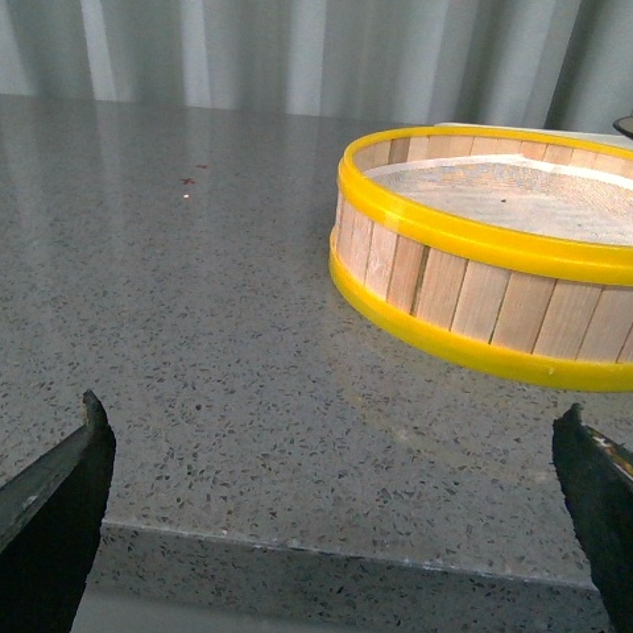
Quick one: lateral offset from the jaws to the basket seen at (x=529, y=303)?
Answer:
It comes to 9.3 cm to the right.
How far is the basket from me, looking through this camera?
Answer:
21.5 cm from the camera.
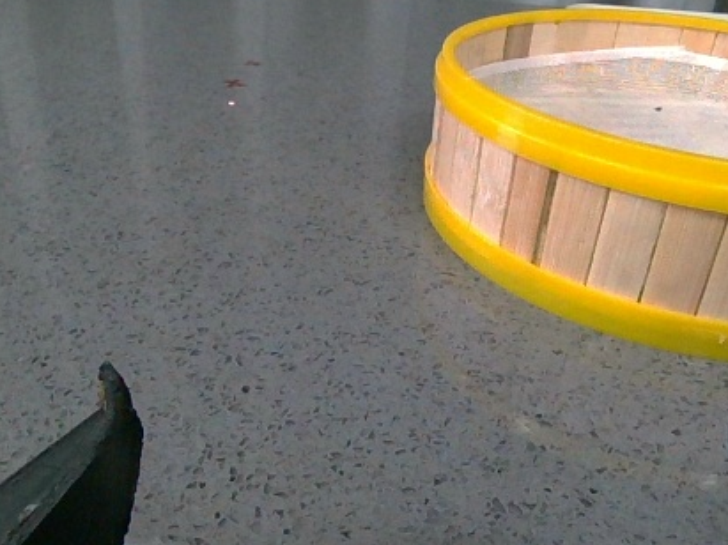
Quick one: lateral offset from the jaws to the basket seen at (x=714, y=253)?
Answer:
It comes to 9.7 cm to the right.
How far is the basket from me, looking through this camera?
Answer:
21.3 cm from the camera.
